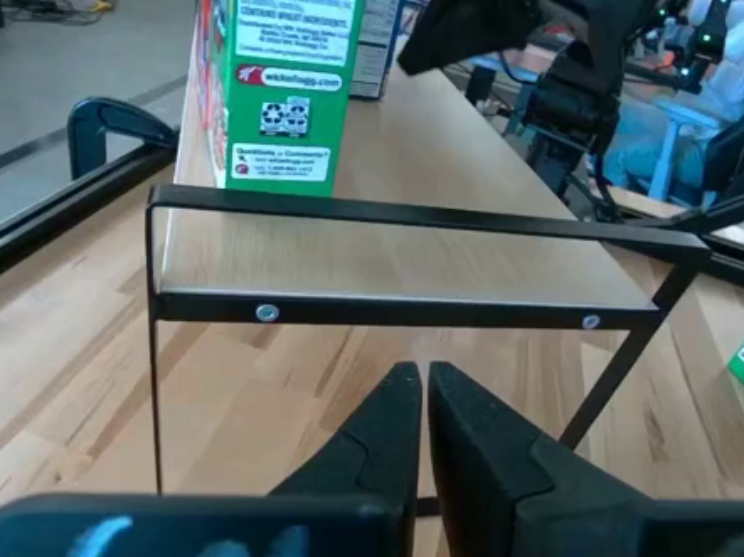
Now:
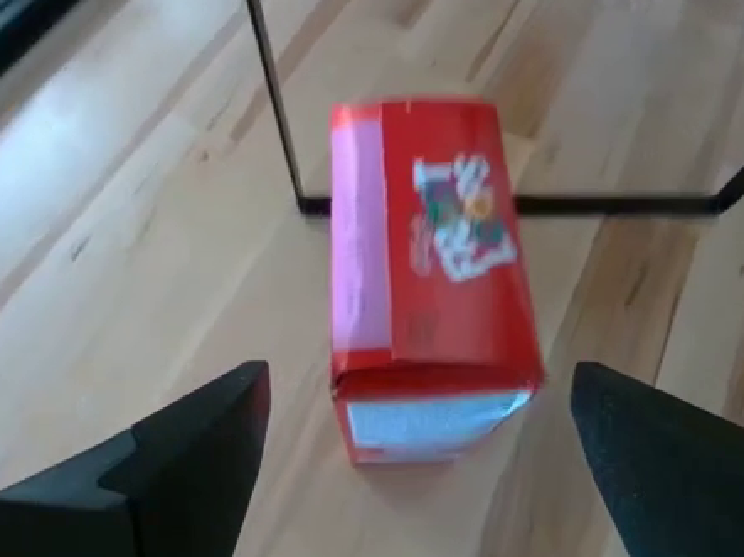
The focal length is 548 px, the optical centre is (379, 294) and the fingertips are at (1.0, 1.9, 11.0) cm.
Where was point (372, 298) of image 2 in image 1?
out of view
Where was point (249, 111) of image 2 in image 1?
[112, 424]
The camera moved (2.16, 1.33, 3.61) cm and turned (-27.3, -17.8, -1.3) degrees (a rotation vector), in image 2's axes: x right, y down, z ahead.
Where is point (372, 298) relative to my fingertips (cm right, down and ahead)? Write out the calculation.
In image 1: out of view, so can't triangulate
Estimated depth ≈ 10.7 cm
Right of the camera = (x - centre x) · depth / focal length = (372 - 379) · 10.7 / 548 = -0.1 cm
Down from the camera = (y - centre y) · depth / focal length = (298 - 294) · 10.7 / 548 = 0.1 cm
From the fingertips = (right, down, depth) - fingertips = (-0.1, 0.1, 10.7) - (1.0, 1.9, 11.0) = (-1.1, -1.8, -0.3) cm
Would closing now pinch that exact spot? no
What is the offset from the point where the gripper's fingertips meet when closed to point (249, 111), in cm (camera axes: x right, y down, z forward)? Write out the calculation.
In image 1: (112, 424)
Lens distortion: small
With the camera's turn undone = (112, 424) rotated by (27.3, 17.8, 1.3) degrees = (302, 152)
Parallax in x = 302 - 249 = 53 px
Pixels from centre = 302 - 379 = -77 px
Depth = (focal length · move right - pixels from centre · move ahead) / parallax = (548 · 2.16 - (-77) · 3.61) / 53 = (1183.68 - (-277.97)) / 53 = 1461.65 / 53 = 27.6 cm
Right of the camera = (x - centre x) · depth / focal length = (249 - 379) · 27.6 / 548 = -6.5 cm
Down from the camera = (y - centre y) · depth / focal length = (111 - 294) · 27.6 / 548 = -9.2 cm
From the fingertips = (right, down, depth) - fingertips = (-6.5, -9.2, 27.6) - (1.0, 1.9, 11.0) = (-7.5, -11.1, 16.6) cm
Would closing now pinch that exact spot? no
